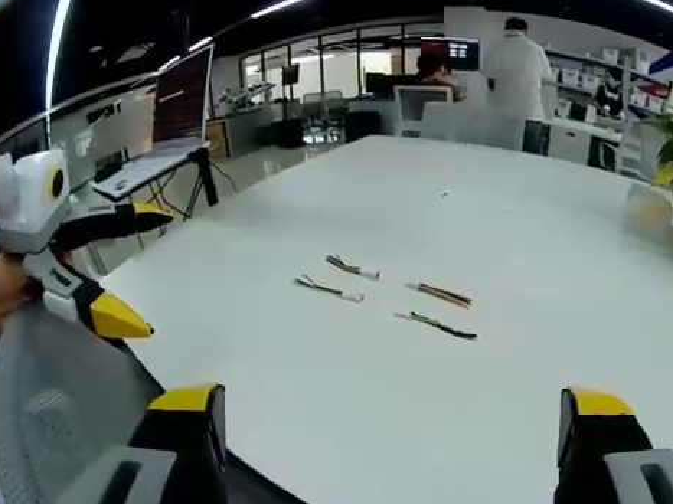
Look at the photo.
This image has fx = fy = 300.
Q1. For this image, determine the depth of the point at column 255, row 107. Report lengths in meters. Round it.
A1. Approximately 4.90 m

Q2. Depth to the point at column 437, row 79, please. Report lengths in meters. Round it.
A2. Approximately 2.10 m

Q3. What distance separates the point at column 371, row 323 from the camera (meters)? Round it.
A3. Approximately 0.33 m

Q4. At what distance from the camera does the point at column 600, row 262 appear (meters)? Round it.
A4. Approximately 0.35 m

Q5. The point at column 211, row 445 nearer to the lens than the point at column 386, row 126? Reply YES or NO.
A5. YES

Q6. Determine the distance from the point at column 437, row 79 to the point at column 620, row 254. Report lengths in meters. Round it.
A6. Approximately 2.25 m

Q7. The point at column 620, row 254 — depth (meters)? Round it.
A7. Approximately 0.36 m

